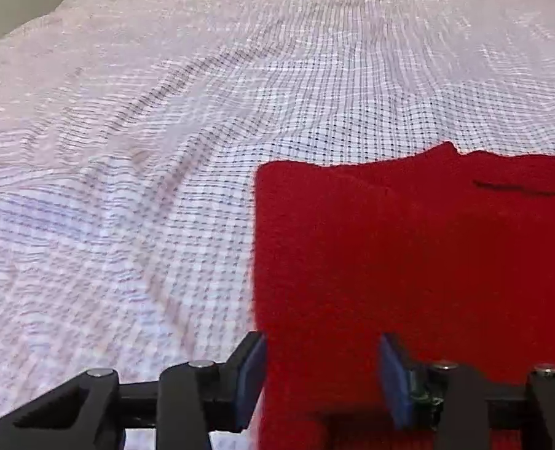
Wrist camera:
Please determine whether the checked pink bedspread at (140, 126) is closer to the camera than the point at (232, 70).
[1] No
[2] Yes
[2] Yes
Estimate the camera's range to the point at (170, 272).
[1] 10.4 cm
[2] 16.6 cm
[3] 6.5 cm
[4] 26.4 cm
[4] 26.4 cm
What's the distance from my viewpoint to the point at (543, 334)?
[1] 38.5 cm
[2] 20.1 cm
[2] 20.1 cm
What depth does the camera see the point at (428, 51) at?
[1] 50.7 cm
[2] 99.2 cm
[1] 50.7 cm
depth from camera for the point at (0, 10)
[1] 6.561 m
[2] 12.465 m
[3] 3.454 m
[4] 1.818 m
[4] 1.818 m
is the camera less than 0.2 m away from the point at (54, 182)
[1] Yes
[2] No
[2] No
